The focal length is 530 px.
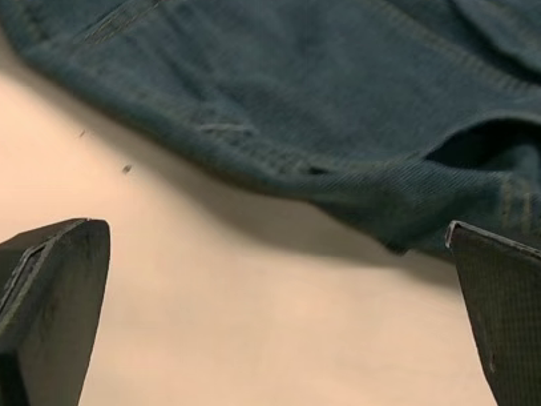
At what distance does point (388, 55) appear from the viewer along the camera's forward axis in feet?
0.905

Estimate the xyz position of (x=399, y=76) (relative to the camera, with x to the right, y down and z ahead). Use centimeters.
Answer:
(6.4, -6.3, 26.8)

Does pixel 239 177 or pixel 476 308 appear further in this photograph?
pixel 239 177

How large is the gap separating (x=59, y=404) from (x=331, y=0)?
27.0cm

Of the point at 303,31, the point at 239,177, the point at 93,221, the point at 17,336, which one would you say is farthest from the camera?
the point at 303,31

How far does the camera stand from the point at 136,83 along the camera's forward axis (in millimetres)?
230

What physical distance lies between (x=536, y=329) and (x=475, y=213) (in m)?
0.128

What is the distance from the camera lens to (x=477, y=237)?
92mm

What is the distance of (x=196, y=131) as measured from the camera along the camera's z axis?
209mm

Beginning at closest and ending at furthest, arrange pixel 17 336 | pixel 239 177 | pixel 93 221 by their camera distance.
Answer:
pixel 17 336 → pixel 93 221 → pixel 239 177

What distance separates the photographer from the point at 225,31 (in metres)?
0.265

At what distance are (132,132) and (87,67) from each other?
3.9 centimetres

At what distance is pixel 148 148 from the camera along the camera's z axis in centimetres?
22.0

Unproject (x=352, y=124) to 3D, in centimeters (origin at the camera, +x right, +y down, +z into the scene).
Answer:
(3.6, -3.5, 23.9)

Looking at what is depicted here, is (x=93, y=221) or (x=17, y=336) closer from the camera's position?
(x=17, y=336)

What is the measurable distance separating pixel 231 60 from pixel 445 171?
0.117 metres

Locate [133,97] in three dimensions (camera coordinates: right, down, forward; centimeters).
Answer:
(-5.8, -4.4, 22.1)

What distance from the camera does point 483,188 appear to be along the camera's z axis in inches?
7.57

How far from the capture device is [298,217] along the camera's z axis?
0.710ft

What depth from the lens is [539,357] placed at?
7.3cm

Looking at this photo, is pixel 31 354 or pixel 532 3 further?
pixel 532 3

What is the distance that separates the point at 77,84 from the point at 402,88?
15.2 centimetres

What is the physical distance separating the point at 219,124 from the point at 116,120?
0.047m
